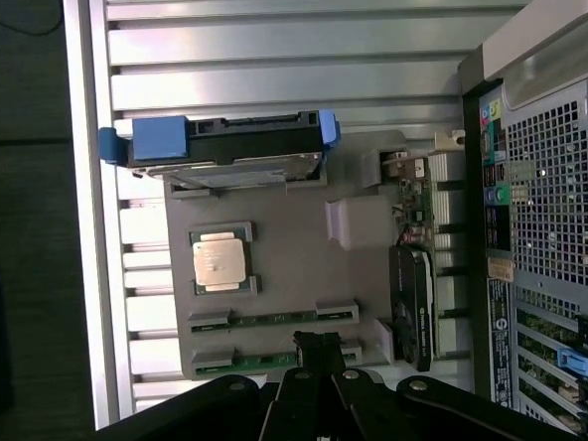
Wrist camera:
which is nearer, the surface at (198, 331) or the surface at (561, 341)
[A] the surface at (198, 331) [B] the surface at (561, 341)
B

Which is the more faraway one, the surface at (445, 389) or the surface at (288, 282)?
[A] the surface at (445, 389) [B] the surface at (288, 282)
B

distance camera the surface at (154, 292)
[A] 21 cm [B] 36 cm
B

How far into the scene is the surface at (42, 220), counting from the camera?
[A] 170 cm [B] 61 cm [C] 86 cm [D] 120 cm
D

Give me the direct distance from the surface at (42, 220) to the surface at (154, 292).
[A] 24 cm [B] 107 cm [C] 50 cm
B

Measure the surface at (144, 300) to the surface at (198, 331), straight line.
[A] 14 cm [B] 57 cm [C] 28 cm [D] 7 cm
D

